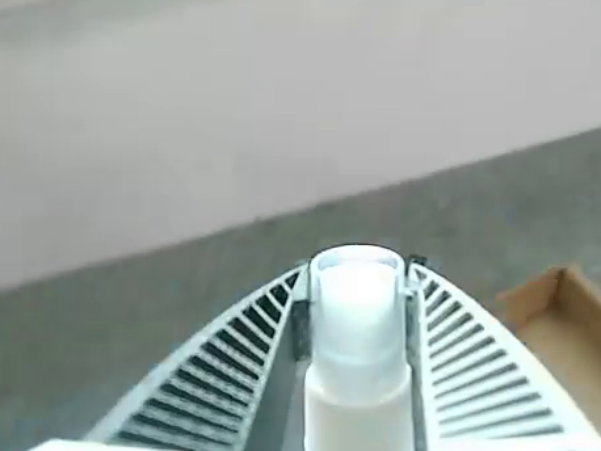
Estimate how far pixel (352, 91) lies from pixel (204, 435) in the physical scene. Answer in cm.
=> 40.5 centimeters
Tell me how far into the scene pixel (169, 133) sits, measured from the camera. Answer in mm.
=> 475 millimeters
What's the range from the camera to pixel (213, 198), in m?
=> 0.527 meters
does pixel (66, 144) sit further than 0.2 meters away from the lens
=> yes
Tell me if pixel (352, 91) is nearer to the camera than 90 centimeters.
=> yes
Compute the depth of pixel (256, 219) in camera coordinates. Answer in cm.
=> 55.0 centimeters
